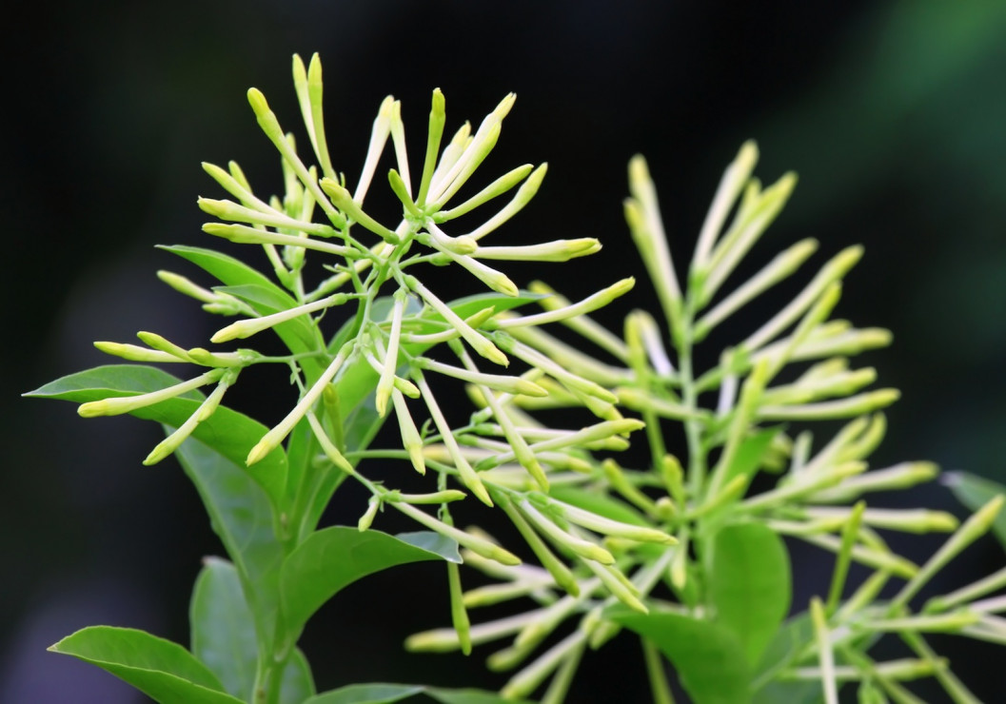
- I'd like the real length of the tubular flower bud at pixel 146,398, please.
- 20 millimeters
